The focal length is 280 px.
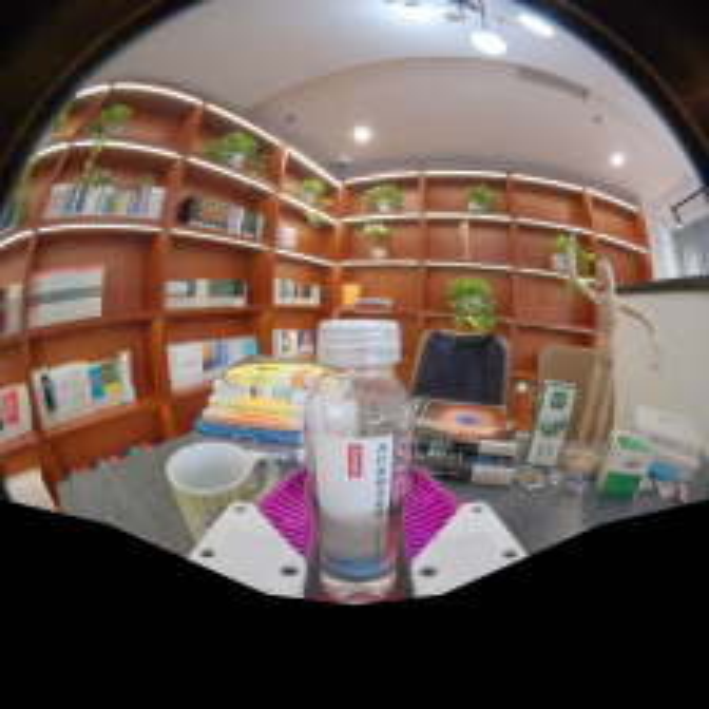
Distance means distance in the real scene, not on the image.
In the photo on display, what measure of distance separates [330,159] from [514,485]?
2.792 m

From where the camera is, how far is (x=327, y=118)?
4.987 ft

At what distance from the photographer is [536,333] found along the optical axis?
2.071 metres

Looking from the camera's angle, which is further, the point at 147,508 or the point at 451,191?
the point at 451,191

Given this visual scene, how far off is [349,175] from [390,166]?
0.416m

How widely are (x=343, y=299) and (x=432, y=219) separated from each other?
3.683ft

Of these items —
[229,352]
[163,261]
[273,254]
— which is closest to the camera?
[163,261]

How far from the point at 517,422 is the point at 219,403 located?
1.899m

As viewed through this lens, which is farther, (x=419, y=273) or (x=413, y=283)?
(x=413, y=283)

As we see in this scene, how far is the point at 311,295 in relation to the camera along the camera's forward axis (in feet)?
8.122

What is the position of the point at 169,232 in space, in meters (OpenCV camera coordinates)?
(-0.927, -0.597, 1.034)

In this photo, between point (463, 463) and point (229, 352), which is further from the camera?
point (229, 352)

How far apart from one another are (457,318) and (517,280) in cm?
64.0

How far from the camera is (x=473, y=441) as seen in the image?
0.359 metres

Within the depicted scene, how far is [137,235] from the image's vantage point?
100.3 cm

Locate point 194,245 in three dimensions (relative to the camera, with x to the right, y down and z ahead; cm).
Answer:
(-99.2, -66.1, 139.1)

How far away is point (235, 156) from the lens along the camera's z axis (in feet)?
4.066

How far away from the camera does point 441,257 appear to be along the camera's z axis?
2285mm

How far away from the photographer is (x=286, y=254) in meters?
1.920

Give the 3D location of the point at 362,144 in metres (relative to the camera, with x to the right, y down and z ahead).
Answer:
(0.053, -1.812, 1.886)

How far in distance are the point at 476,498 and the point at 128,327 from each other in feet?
5.158

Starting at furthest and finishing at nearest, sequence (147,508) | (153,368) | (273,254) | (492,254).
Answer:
1. (492,254)
2. (273,254)
3. (153,368)
4. (147,508)

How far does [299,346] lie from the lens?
227.6 centimetres
